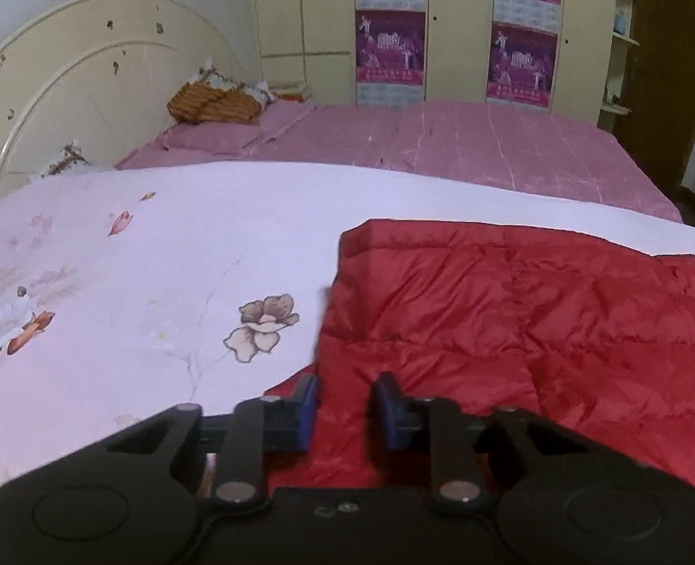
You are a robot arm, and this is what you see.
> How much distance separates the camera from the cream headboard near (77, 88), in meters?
About 0.80 meters.
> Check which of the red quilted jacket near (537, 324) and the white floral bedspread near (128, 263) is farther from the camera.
The white floral bedspread sits farther back.
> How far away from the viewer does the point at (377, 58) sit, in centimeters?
184 centimeters or so.
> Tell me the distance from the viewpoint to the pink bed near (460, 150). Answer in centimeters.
Estimated at 109 centimeters.
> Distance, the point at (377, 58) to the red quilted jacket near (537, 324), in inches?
Straight line: 83 inches.
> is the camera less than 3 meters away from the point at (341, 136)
yes
